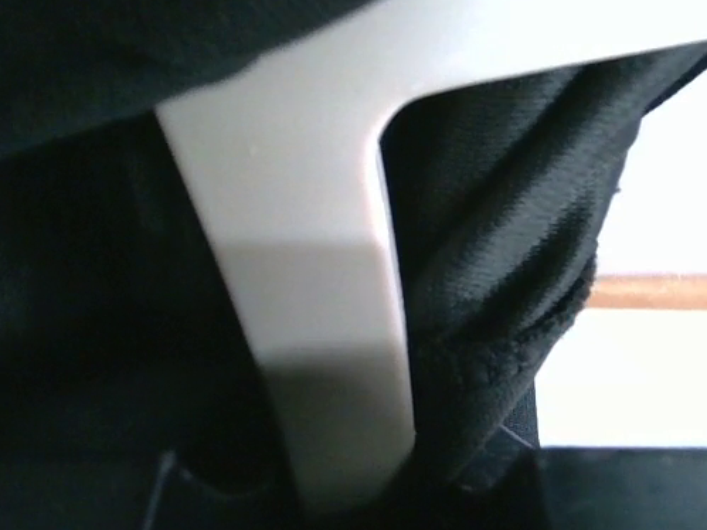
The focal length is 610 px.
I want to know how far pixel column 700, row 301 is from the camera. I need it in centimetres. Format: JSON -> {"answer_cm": 23.8}
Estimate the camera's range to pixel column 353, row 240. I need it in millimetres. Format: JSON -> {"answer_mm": 63}
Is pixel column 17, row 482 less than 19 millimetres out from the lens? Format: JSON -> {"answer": false}
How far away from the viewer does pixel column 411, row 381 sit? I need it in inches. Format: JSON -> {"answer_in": 2.8}
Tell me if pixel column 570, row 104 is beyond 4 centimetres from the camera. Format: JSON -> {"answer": true}
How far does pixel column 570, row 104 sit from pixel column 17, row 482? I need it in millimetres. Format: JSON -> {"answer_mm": 56}
